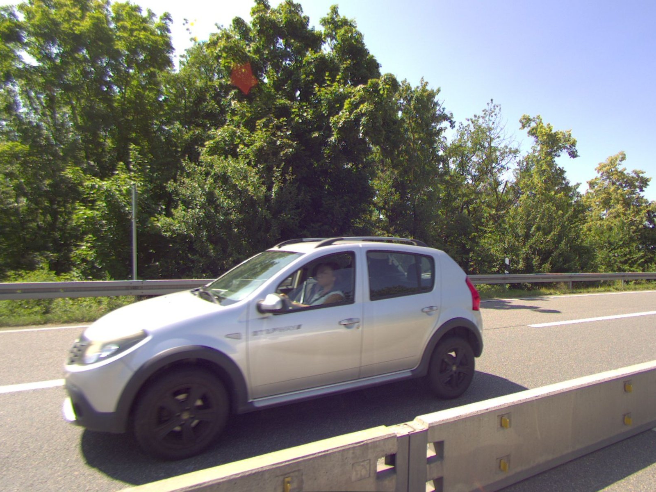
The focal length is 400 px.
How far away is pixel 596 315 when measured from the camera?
9334mm

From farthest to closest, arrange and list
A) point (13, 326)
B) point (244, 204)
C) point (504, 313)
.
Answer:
point (244, 204), point (13, 326), point (504, 313)

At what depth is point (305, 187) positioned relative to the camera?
15.3 meters

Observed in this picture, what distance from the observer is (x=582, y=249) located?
23.7 metres

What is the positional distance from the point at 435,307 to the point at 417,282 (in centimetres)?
56

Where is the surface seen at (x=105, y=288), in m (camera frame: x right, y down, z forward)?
(-4.67, 0.86, 8.75)

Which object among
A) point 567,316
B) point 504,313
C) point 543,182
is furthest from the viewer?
point 543,182

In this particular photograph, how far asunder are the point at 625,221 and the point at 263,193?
27.1 m

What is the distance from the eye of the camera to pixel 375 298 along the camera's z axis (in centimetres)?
374

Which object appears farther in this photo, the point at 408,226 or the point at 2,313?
the point at 408,226

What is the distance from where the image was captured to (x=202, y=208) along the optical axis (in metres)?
14.4

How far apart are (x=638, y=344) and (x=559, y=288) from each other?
1007 cm

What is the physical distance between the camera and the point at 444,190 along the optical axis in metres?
31.4

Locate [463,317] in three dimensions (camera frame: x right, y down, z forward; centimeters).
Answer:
(142, 72, 415)

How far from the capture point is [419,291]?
4391 mm

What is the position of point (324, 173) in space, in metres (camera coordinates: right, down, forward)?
(-0.14, -2.80, 16.20)

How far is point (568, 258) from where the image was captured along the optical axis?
2043cm

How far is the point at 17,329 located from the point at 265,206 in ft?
25.6

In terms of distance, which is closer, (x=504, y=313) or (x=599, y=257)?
(x=504, y=313)

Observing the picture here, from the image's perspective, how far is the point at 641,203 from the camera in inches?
1107

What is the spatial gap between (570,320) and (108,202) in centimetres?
1321

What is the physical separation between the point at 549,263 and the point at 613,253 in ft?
34.2
